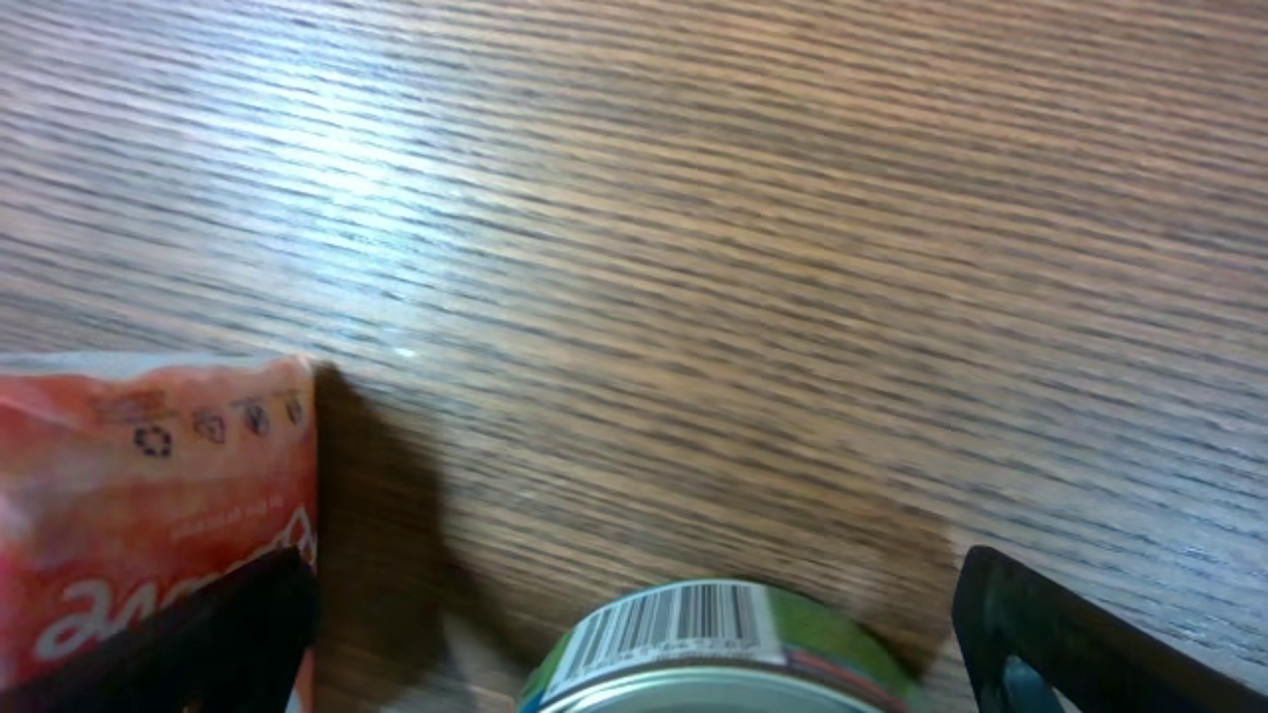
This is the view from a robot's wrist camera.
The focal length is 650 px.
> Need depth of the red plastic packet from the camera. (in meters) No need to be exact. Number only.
0.07
